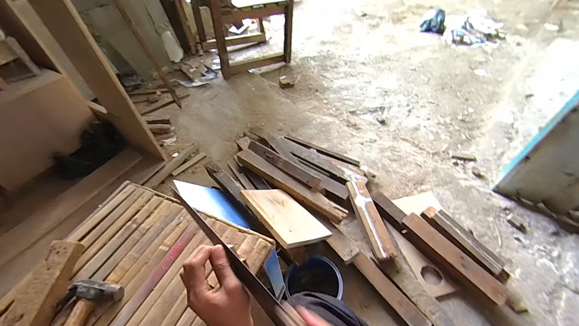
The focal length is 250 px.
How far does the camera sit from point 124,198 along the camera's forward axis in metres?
0.544

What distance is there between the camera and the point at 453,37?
1.888m

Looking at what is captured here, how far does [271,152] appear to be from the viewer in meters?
0.994

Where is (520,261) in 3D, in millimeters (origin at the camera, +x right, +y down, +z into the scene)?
(747, 317, 814)

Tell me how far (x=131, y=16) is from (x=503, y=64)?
7.934 feet

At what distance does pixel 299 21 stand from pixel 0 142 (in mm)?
1980

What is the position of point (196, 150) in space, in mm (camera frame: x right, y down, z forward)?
(-432, -58, 1174)

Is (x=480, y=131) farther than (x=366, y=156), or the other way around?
(x=480, y=131)

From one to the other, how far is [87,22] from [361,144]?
1.620 meters

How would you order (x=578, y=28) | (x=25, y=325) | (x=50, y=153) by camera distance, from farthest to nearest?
1. (x=578, y=28)
2. (x=50, y=153)
3. (x=25, y=325)

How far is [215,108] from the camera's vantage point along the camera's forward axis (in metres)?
1.403

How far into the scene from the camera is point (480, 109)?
4.605 feet

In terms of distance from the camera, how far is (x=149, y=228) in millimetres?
496

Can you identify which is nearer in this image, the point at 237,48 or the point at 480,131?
the point at 480,131

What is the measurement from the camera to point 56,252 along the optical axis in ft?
1.391

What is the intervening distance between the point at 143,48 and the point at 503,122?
1851 millimetres

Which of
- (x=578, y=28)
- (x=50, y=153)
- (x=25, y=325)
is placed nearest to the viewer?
(x=25, y=325)

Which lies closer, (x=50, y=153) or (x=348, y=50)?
(x=50, y=153)

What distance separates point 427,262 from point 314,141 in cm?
66.9

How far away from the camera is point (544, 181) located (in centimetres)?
92.4

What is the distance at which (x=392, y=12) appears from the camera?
2295 mm

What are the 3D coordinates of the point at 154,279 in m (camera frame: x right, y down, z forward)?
(-0.231, 0.199, 0.429)

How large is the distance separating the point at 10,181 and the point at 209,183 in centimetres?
65.8
